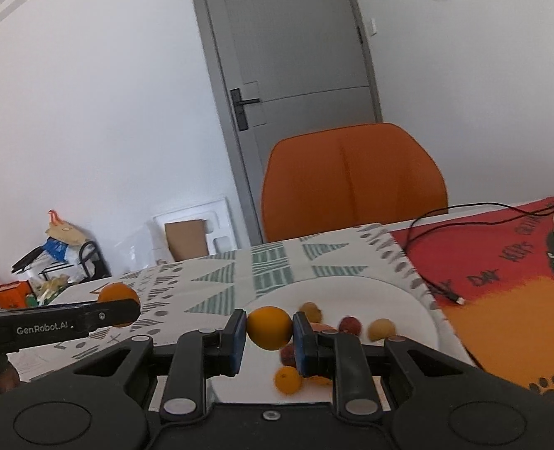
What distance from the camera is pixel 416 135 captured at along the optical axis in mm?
1276

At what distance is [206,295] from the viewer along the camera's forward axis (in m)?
0.432

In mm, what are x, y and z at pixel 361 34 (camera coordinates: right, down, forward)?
(470, -1071, 1450)

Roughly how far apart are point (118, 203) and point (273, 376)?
178.0cm

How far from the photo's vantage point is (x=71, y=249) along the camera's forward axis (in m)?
1.600

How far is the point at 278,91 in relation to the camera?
1565mm

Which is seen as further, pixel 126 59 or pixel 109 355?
pixel 126 59

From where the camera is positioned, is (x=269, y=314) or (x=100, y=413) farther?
(x=269, y=314)

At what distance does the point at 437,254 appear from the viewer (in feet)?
1.373

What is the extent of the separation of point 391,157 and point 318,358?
2.496 feet

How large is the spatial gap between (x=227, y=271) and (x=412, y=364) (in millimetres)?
438

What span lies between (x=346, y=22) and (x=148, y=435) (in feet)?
6.150

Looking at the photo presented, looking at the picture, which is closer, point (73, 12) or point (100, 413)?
point (100, 413)

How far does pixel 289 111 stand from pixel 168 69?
716mm

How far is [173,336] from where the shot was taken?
1.149ft

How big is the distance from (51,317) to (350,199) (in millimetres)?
743

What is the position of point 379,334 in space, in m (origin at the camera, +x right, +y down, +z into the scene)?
(0.096, 0.101, 0.266)

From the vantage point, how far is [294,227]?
0.736 meters

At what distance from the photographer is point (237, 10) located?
139.3 centimetres

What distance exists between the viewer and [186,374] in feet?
0.217

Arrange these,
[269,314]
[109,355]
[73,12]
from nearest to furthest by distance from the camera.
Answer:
[109,355]
[269,314]
[73,12]

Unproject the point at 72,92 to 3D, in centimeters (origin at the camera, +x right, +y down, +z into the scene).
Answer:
(-125.4, -84.5, 148.3)

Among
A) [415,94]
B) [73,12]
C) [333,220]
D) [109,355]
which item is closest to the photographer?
[109,355]
